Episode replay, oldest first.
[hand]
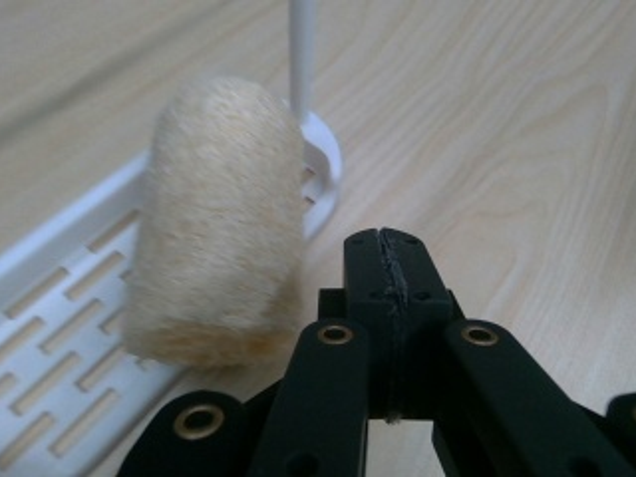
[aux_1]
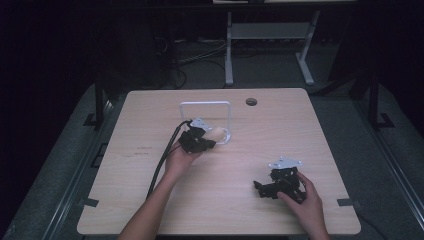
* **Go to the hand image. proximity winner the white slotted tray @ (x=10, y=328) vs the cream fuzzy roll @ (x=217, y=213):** The cream fuzzy roll.
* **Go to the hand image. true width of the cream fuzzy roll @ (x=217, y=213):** 47 mm.
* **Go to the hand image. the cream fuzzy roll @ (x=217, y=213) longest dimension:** 89 mm.
